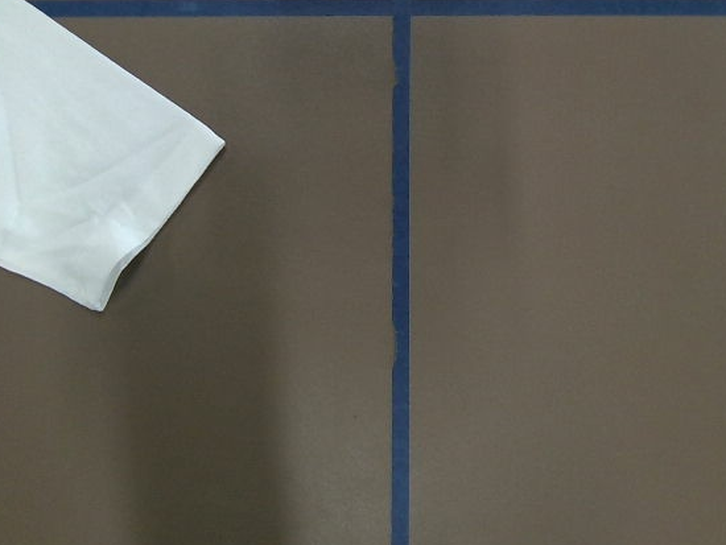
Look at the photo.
Looking through the camera, the surface at (623, 126) is about 0.351 metres away.
The camera depth at the surface at (333, 461) is 0.352 metres.
distance from the surface at (647, 207) to the surface at (577, 540) is roughly 0.194 metres
The distance from the camera to the surface at (46, 41) is 0.338 metres.
From where the picture was taken, the surface at (651, 374) is about 0.356 metres away.
From where the picture was taken, the surface at (131, 240) is about 0.338 metres away.
Relative to the camera, the surface at (647, 207) sits at a depth of 0.353 metres.
From where the picture was taken, the surface at (577, 540) is about 0.357 metres away.
